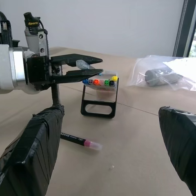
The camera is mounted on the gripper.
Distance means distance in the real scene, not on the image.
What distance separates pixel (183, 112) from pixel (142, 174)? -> 18.1 centimetres
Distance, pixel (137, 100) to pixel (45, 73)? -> 25.0 centimetres
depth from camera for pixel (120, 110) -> 36.4 centimetres
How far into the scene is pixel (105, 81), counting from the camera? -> 31.8 centimetres
